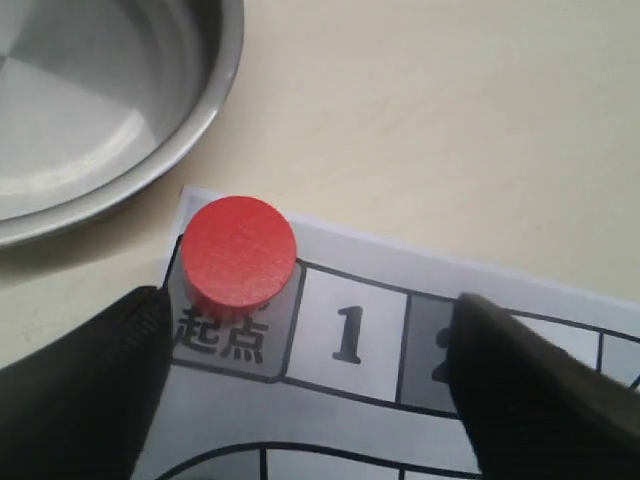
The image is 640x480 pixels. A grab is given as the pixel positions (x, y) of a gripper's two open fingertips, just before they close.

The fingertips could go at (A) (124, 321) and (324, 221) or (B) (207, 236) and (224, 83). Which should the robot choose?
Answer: A

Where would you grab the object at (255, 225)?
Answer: [[154, 249], [310, 288]]

